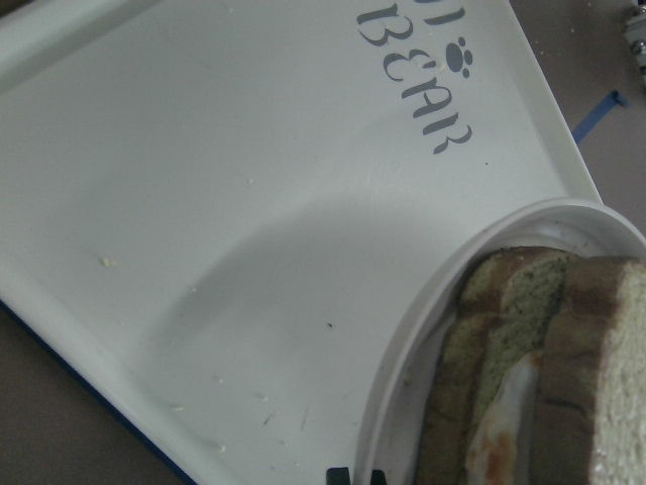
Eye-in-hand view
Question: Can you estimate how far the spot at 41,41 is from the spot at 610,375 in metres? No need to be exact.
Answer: 0.21 meters

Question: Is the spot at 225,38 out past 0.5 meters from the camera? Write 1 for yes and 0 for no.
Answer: 0

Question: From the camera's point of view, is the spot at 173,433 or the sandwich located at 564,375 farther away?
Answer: the spot at 173,433

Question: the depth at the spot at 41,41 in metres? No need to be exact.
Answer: 0.16 meters

